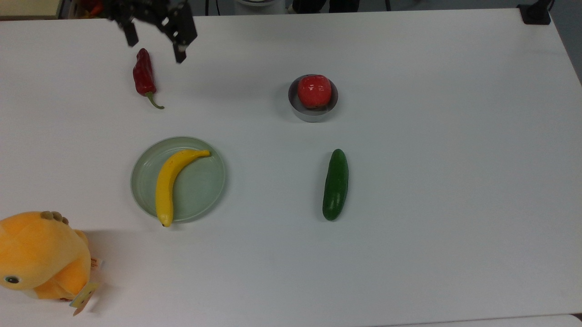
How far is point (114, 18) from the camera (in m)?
0.65
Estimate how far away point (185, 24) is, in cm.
59.7
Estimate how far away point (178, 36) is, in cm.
62.6
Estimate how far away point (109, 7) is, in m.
0.63
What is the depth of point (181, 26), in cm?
59.6
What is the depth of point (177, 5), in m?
0.59
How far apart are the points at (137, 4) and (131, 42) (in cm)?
9.1
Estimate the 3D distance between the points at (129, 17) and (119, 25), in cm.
3.5
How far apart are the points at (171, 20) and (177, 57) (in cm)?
5.6
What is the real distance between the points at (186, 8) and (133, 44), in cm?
14.6
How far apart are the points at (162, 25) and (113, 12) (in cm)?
9.6
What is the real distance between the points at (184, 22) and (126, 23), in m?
0.11
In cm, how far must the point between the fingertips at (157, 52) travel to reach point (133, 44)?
4.3
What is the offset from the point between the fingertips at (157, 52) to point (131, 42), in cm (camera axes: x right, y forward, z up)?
-4.2, -0.2, 1.5
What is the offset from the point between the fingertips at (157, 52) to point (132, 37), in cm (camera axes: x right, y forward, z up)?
-3.9, -0.5, 2.3
